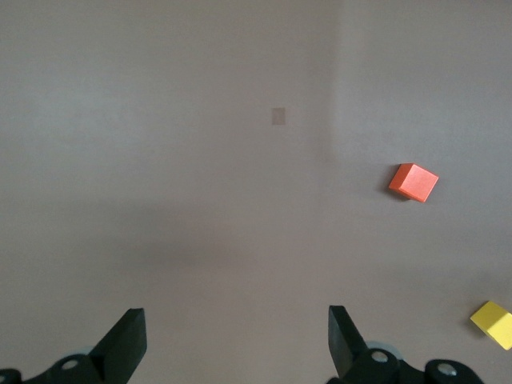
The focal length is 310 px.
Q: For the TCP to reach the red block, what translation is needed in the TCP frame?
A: 26.4 centimeters to the right, 5.4 centimeters up and 35.0 centimeters forward in the gripper frame.
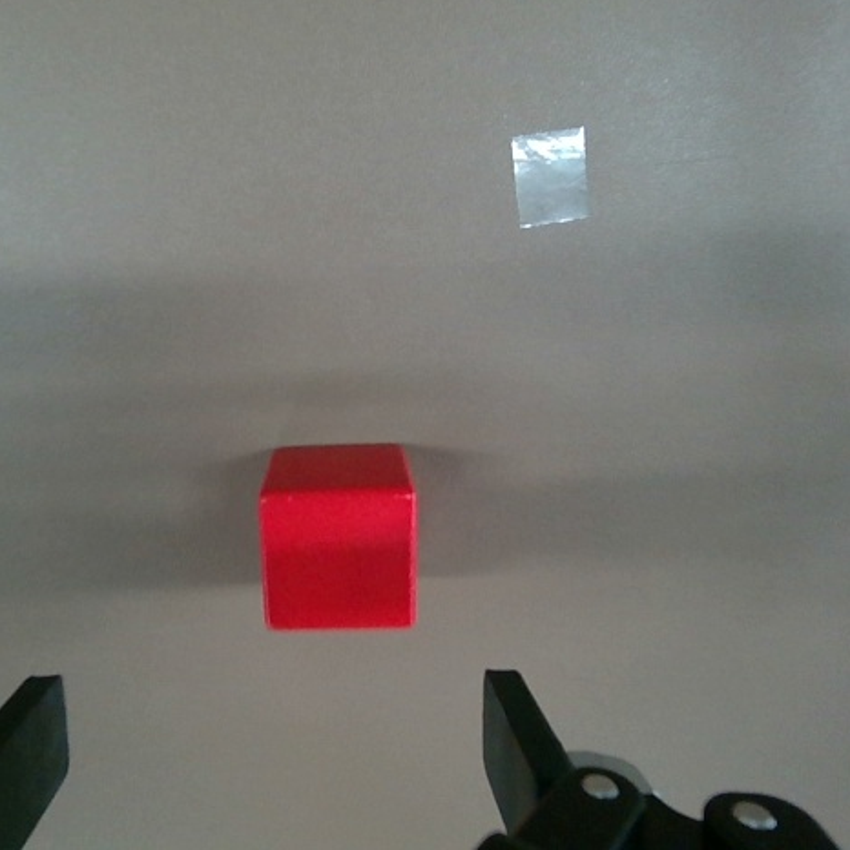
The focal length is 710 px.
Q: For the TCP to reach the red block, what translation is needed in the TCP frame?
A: 1.6 centimeters to the right, 2.6 centimeters up and 5.9 centimeters forward in the gripper frame.
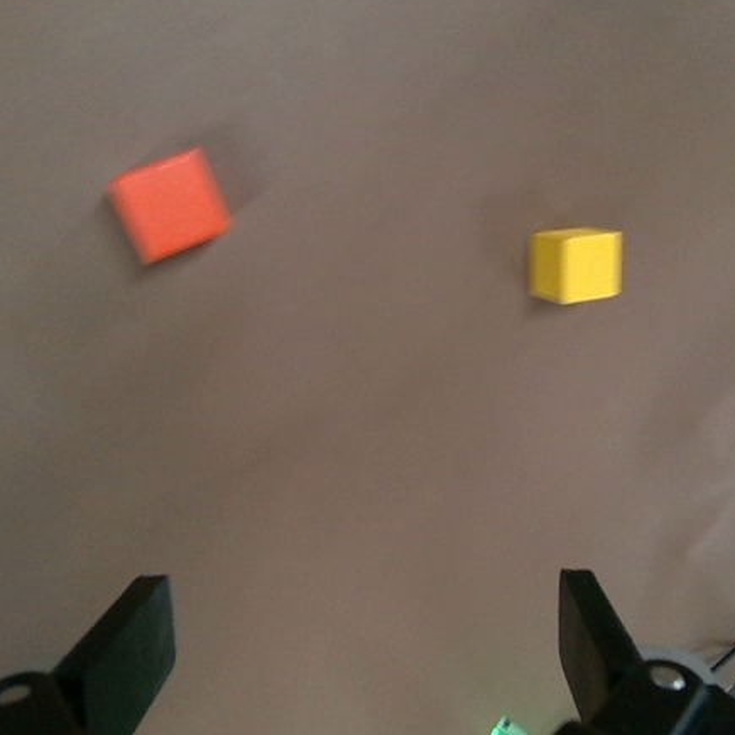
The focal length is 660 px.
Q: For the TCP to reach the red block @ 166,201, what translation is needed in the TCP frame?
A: 13.2 centimeters to the left, 12.1 centimeters up and 22.5 centimeters forward in the gripper frame.
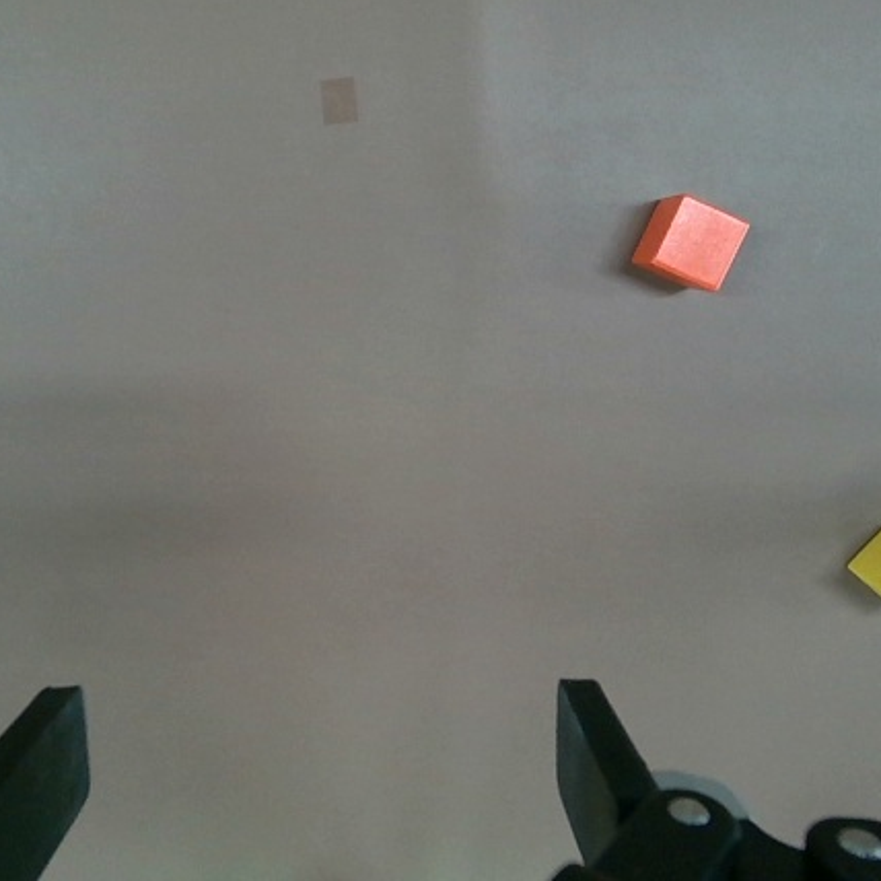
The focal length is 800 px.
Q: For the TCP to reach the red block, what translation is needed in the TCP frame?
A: 21.6 centimeters to the right, 13.4 centimeters up and 36.9 centimeters forward in the gripper frame.
